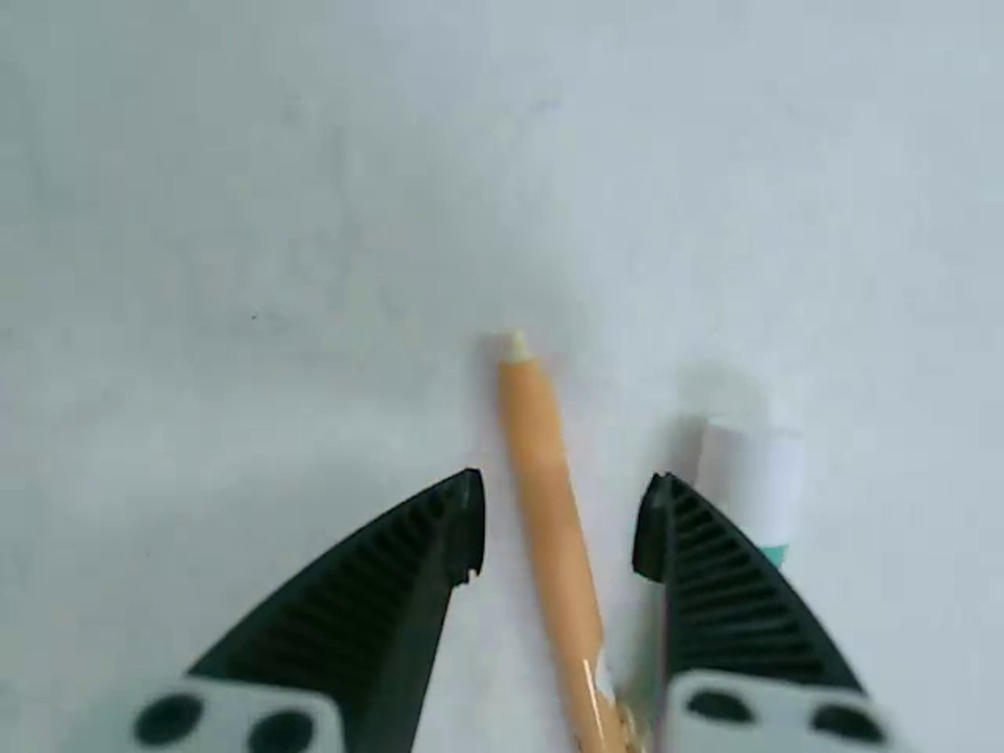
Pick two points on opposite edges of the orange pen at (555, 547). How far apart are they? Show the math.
True size ≈ 1.3 cm
Endpoints: (528, 554), (584, 540)
Size in the image = sqrt((584 - 528)^2 + (554 - 540)^2) = 58 px
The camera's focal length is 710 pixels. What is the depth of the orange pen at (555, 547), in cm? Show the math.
Depth = focal length * true size / size in the image = 710 * 1.3 / 58 = 15.9 cm
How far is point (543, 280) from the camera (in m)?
0.152
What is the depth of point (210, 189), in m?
0.139
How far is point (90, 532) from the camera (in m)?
0.148
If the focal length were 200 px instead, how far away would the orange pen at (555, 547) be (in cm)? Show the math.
Depth = focal length * true size / size in the image = 200 * 1.3 / 58 = 4.5 cm
